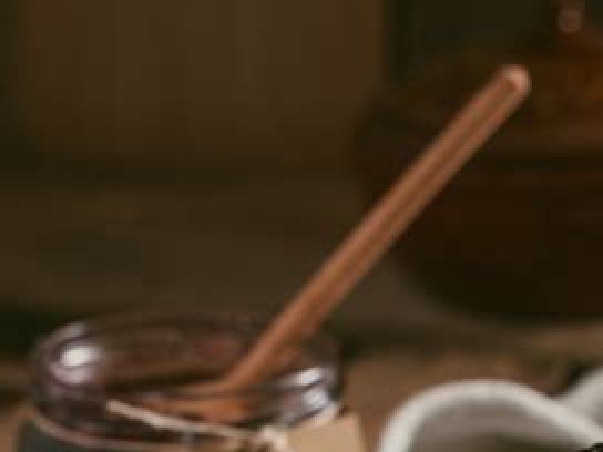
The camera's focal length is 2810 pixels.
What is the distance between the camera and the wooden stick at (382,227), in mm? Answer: Maybe 712 mm.
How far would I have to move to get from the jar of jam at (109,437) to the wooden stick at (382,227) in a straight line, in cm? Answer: Estimated: 8.7 cm.
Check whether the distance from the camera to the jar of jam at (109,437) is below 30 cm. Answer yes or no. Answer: No
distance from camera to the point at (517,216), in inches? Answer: 36.2 in, roughly.
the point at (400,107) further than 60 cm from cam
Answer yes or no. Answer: Yes
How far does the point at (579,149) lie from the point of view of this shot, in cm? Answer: Looks like 91.0 cm.
